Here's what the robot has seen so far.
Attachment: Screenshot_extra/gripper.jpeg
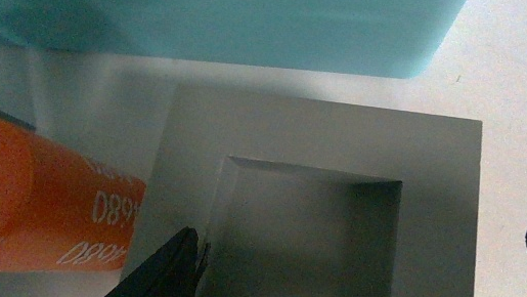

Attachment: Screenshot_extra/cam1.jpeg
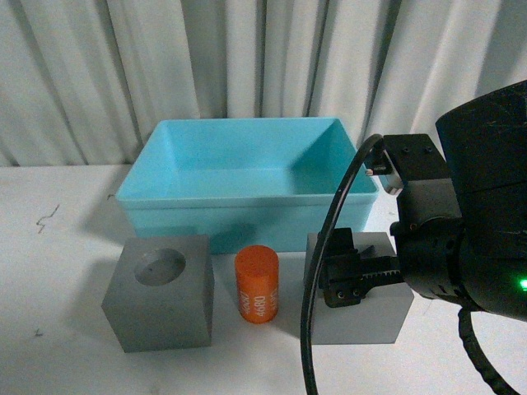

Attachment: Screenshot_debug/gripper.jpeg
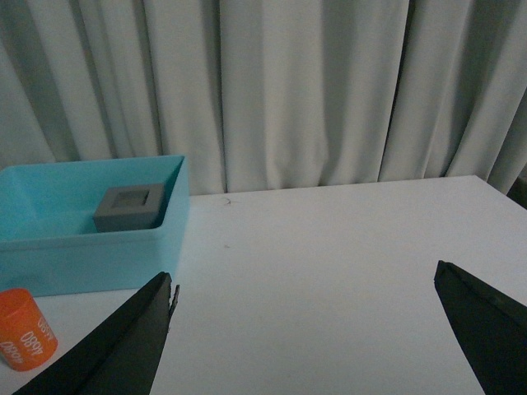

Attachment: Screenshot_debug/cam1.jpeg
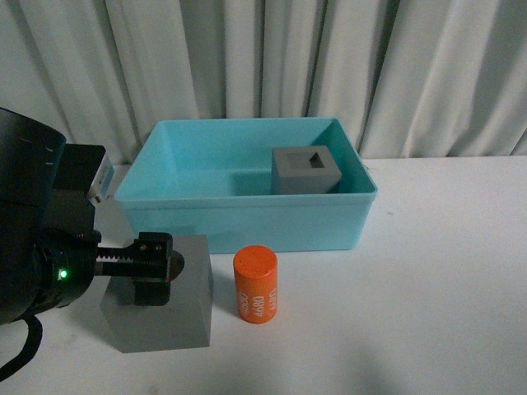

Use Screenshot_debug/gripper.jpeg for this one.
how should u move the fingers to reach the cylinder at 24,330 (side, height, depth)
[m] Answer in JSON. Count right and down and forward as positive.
{"right_m": -0.257, "down_m": 0.215, "forward_m": 0.148}
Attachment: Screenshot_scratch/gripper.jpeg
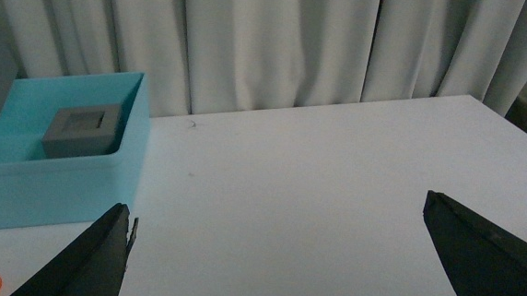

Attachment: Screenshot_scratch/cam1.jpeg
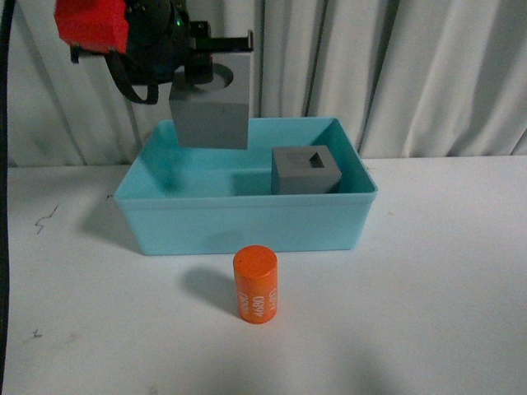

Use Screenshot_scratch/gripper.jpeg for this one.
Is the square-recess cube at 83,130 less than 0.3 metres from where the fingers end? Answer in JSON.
{"answer": false}
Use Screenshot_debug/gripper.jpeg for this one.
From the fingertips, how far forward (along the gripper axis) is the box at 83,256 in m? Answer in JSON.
{"answer_m": 0.248}
